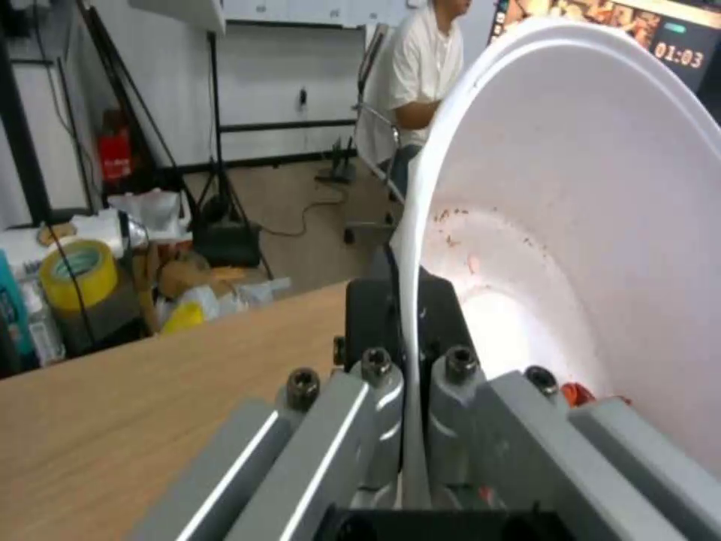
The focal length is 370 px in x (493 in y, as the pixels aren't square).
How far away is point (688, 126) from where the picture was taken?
0.18 metres

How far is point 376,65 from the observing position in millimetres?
1886

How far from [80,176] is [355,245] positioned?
1431 millimetres

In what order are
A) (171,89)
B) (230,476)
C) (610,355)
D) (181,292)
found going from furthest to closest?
(171,89)
(181,292)
(610,355)
(230,476)

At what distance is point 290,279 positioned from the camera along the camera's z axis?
2026 millimetres

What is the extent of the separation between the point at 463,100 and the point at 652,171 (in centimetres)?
12.8

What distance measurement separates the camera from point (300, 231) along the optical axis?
7.736 feet

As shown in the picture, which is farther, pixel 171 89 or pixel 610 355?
pixel 171 89

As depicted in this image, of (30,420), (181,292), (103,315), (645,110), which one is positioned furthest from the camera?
(181,292)

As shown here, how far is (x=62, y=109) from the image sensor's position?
1.30m

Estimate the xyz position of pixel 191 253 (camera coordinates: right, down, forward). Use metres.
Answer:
(-0.812, -0.067, 1.751)

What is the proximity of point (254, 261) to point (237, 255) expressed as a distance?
9.6 centimetres

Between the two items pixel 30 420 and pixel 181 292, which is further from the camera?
pixel 181 292

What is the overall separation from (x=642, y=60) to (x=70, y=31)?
2.17m

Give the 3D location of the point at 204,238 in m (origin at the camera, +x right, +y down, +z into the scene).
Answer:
(-0.814, -0.132, 1.901)

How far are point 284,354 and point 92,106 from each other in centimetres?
218.0

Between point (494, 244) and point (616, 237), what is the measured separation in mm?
70

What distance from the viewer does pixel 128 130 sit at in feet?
6.87

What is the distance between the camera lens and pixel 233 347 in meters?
0.57

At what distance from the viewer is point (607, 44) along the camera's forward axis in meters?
0.17

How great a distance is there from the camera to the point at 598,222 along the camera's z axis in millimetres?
212

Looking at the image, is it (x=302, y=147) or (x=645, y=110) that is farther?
(x=302, y=147)

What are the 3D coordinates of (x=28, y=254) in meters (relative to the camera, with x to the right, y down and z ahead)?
(-0.787, -0.031, 0.854)
